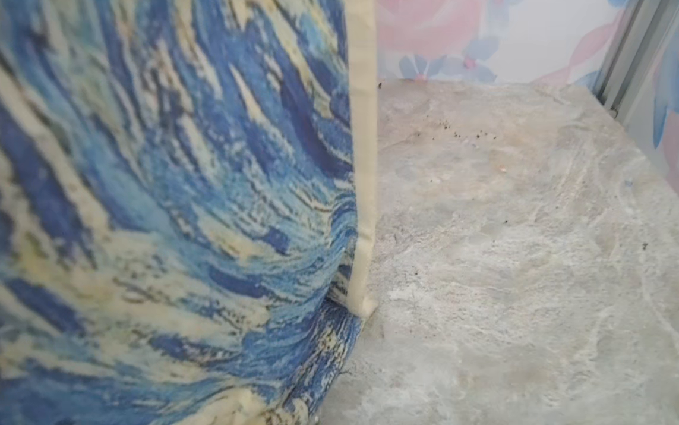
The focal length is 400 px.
Input: Is the bag located at [84, 202] or the spot at [652, 399] the nearer one? Use a full sentence.
Output: In the depth comparison of the bag located at [84, 202] and the spot at [652, 399], the closer one is the bag located at [84, 202].
Input: Judging by depth only, is the spot at [211, 31] nearer to the viewer than the spot at [337, 78]? (yes/no)
Output: Yes.
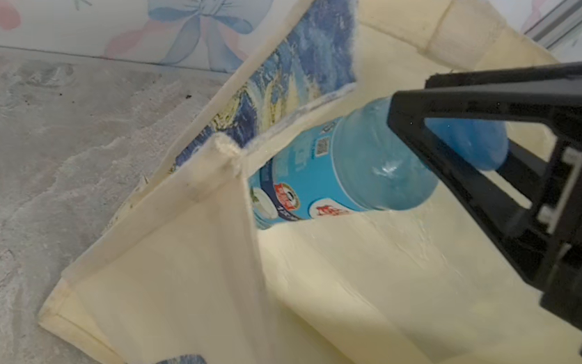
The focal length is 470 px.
Input: Is the spot at [34, 315] or the spot at [105, 271] the nearer one? Use a full sentence.
Output: In the depth comparison of the spot at [34, 315] and the spot at [105, 271], the closer one is the spot at [105, 271].
Input: Judging by depth only, is the blue bottle located at [343, 163] nearer to the viewer than the spot at [405, 224]? (yes/no)
Output: Yes.
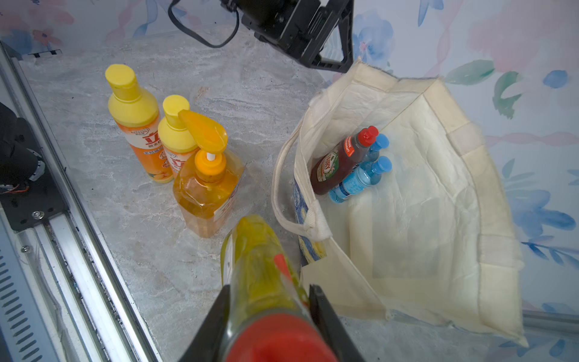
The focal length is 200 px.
Input: Is the spot at [308, 54] or the spot at [165, 164] the nearer one? Use a full sentence.
Output: In the depth comparison of the spot at [308, 54] and the spot at [165, 164], the closer one is the spot at [308, 54].
Input: Judging by depth only, is the spot at [497, 220] nearer to the viewer than the red cap located at [367, 136]? (yes/no)
Output: Yes.
